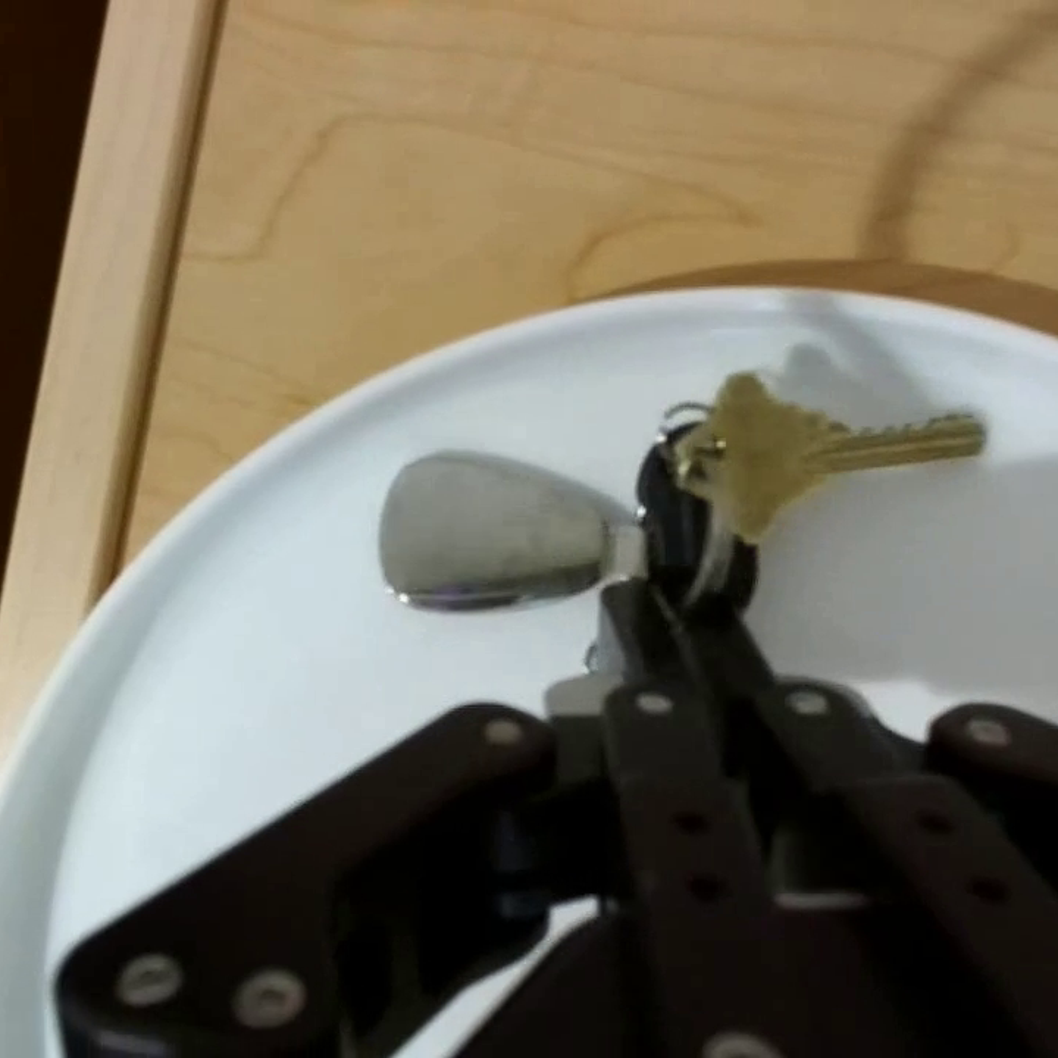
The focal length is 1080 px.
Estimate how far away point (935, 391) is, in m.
0.171
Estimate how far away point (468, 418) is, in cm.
17.6
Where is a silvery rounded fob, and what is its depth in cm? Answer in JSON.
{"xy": [491, 534], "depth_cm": 17.8}
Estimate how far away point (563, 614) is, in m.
0.182
